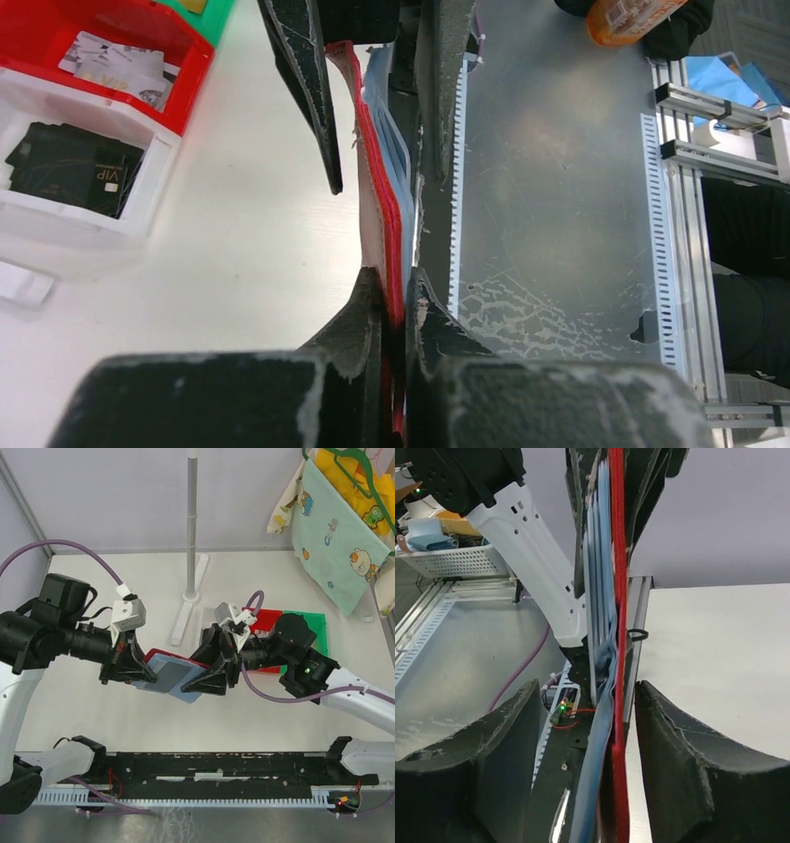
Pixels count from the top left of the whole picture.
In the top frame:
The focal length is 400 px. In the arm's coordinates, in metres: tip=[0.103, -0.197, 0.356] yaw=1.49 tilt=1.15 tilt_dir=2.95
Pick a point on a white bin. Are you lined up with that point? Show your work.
White bin: at (56, 233)
Going straight down, the gripper lands at: (325, 314)
Offset right in the picture ≈ -0.281 m
Offset up in the picture ≈ 0.079 m
Picture right, in the arm's axes = (cos(yaw), sin(yaw)) = (cos(1.49), sin(1.49)) = (0.081, 0.997)
Picture up, in the arm's axes = (-sin(yaw), cos(yaw)) = (-0.997, 0.081)
Move = offset right * picture right + offset up * picture up = -0.281 * (0.081, 0.997) + 0.079 * (-0.997, 0.081) = (-0.102, -0.274) m
Goal = tip + move = (0.103, -0.197) + (-0.102, -0.274) = (0.001, -0.471) m
Distance to move = sqrt((-0.102)^2 + (-0.274)^2) = 0.292 m
Lined up (within 0.02 m)? 0.292 >= 0.02, so no
